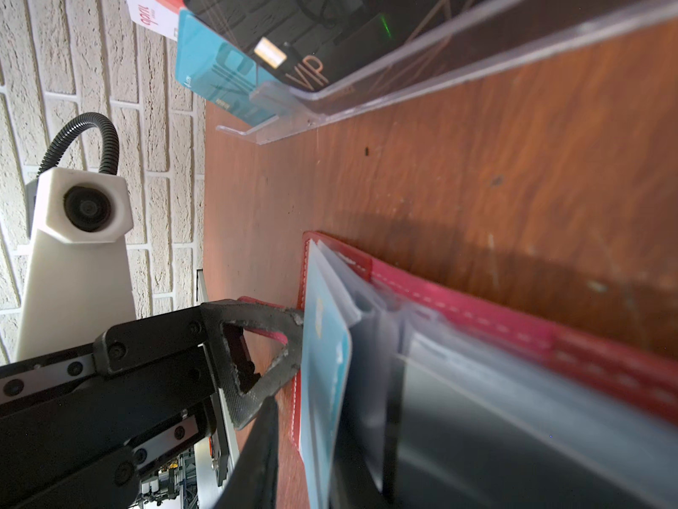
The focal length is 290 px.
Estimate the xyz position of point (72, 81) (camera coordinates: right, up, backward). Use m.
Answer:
(-0.439, 0.267, -0.407)

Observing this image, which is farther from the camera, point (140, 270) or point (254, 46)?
point (140, 270)

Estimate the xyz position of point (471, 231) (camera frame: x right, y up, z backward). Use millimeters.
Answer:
(28, 5, -68)

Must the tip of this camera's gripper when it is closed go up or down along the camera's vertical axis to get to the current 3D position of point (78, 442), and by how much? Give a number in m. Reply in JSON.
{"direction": "down", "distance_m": 0.021}

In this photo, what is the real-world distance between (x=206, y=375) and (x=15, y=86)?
57.7 cm

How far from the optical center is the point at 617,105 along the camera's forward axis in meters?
0.05

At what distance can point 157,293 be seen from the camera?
2.010ft

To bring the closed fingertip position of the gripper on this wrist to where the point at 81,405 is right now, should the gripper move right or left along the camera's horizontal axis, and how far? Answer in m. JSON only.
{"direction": "left", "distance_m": 0.089}

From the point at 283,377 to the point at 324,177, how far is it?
85 millimetres

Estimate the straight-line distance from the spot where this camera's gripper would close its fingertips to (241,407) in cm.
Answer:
6.5

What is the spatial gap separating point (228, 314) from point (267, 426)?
80 millimetres

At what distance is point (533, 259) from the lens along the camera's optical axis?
5.8 cm

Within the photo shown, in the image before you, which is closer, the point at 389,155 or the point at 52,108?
the point at 389,155

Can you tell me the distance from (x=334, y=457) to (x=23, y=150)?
65.8 centimetres

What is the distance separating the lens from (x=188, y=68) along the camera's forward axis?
5.30 inches

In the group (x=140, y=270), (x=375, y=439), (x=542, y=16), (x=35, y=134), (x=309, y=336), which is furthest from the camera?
(x=140, y=270)

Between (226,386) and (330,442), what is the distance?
93mm

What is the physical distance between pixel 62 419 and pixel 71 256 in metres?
0.06

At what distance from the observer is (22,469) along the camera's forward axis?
8.6cm

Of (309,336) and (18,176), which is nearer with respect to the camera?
(309,336)

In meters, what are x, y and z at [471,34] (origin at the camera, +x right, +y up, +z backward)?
(0.023, 0.037, -0.055)

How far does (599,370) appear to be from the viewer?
0.172ft

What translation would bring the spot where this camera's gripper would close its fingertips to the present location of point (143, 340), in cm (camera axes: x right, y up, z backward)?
(-7.8, 1.0, -3.1)

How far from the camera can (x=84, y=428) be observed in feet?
0.34

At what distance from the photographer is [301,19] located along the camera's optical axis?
0.07m

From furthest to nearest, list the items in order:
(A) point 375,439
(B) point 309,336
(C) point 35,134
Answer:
(C) point 35,134, (B) point 309,336, (A) point 375,439

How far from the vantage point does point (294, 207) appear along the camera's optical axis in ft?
0.49
